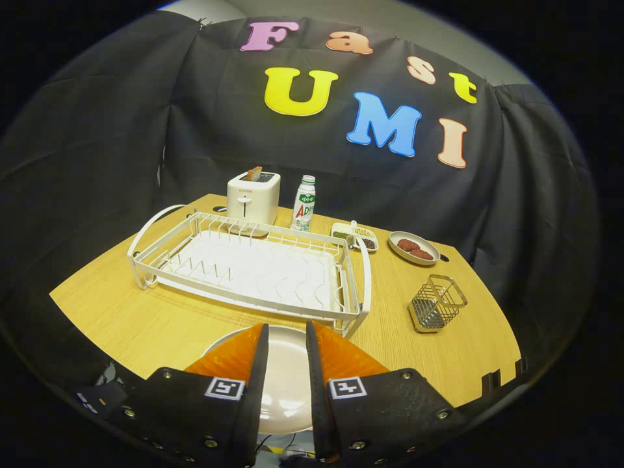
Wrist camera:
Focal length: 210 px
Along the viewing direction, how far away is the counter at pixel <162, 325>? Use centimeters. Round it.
25 cm
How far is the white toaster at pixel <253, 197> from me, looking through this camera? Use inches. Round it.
20 in
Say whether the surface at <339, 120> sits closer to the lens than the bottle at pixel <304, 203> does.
nope
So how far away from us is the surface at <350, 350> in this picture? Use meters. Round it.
0.10 m
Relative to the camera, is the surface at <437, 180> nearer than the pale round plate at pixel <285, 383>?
nope
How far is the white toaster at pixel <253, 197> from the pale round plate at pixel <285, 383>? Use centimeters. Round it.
46 cm
